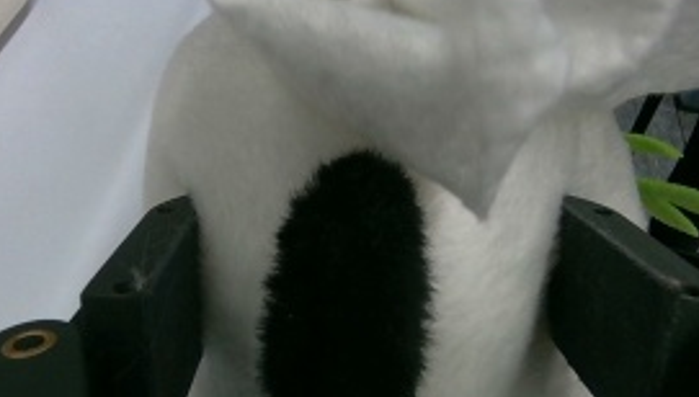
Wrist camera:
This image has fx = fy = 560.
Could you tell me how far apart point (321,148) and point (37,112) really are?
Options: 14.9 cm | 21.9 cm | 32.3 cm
21.9 cm
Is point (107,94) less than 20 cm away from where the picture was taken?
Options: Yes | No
No
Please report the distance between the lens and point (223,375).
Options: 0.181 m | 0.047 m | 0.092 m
0.092 m
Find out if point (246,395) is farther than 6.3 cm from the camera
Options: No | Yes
Yes
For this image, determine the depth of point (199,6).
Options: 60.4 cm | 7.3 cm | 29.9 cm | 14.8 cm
29.9 cm
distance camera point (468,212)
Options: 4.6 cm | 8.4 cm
8.4 cm
